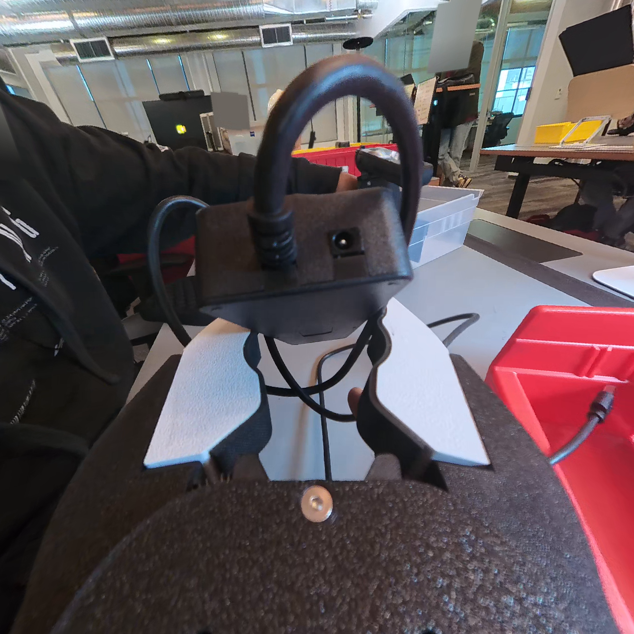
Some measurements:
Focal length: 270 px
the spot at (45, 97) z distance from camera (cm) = 474
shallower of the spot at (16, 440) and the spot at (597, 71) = spot at (16, 440)
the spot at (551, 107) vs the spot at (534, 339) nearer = spot at (534, 339)
